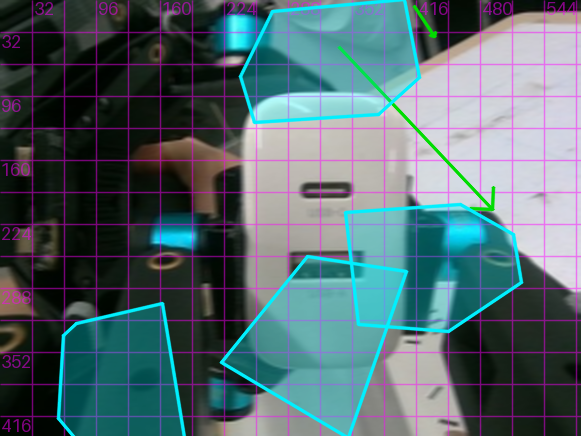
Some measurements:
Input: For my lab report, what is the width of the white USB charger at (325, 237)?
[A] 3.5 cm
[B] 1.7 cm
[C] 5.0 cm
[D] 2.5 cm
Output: A
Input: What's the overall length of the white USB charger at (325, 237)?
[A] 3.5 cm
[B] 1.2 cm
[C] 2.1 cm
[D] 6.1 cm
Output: D
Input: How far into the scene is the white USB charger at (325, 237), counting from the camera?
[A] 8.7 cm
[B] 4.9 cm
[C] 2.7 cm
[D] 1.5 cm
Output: A
